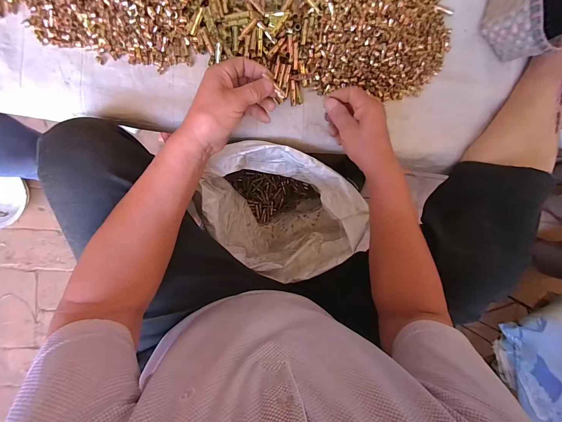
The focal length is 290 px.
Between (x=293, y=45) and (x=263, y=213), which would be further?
(x=263, y=213)

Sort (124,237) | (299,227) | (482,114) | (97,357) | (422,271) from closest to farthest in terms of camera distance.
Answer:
1. (97,357)
2. (124,237)
3. (422,271)
4. (482,114)
5. (299,227)

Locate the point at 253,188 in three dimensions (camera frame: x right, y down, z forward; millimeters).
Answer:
(-80, -65, 817)

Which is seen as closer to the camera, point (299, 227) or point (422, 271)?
point (422, 271)

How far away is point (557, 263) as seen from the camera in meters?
1.123

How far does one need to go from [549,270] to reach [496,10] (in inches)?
44.64

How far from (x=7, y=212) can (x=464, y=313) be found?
3.613ft

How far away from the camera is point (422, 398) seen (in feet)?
0.888

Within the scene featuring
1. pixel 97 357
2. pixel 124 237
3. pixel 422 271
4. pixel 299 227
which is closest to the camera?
pixel 97 357

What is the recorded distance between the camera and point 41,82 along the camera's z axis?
40.3 cm

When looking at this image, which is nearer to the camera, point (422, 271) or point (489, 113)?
point (422, 271)

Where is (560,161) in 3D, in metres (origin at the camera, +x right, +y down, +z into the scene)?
(1.113, -0.199, 1.169)

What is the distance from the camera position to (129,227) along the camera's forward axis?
334mm

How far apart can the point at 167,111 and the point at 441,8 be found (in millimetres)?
511

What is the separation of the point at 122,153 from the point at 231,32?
244mm

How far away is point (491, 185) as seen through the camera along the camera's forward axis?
447 millimetres

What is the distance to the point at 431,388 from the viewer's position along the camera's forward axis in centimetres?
28.8

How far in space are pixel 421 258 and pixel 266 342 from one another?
245 millimetres

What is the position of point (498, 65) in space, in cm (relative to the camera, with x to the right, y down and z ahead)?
(39.0, -26.2, 51.9)

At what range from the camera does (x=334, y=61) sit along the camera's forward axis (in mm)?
462

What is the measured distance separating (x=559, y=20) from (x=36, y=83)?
805mm

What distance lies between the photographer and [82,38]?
405 mm

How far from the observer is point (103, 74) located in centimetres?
41.7
